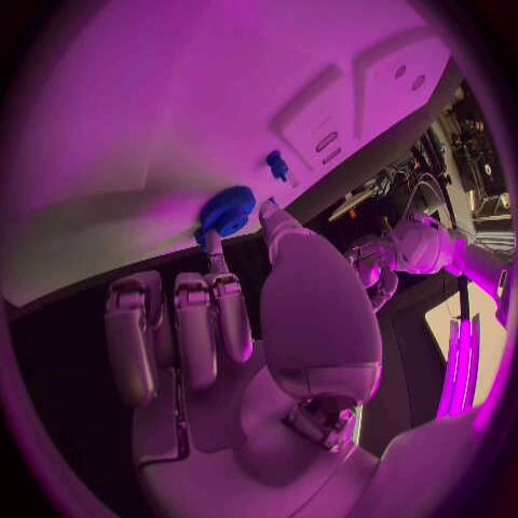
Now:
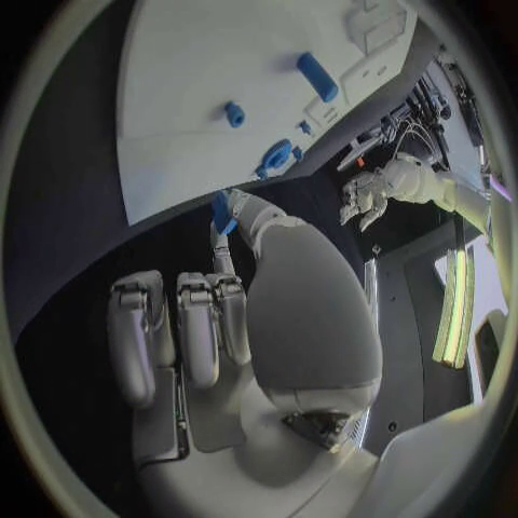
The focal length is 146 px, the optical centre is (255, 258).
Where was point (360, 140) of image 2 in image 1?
[354, 193]
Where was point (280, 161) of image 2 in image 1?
[228, 226]
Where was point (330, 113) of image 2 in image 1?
[330, 145]
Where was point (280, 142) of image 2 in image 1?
[225, 193]
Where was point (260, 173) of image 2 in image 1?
[199, 241]
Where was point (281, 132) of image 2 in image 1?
[219, 172]
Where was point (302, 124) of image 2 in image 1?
[271, 159]
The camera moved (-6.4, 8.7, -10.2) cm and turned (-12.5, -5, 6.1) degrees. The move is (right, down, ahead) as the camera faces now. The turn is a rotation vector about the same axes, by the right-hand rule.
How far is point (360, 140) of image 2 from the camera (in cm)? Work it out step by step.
Same point in image 1: (354, 193)
Lens distortion: too large to triangulate
Depth ≈ 105.4 cm
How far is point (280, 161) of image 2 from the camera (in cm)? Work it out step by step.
Same point in image 1: (228, 226)
Lens distortion: too large to triangulate
Depth ≈ 24.0 cm
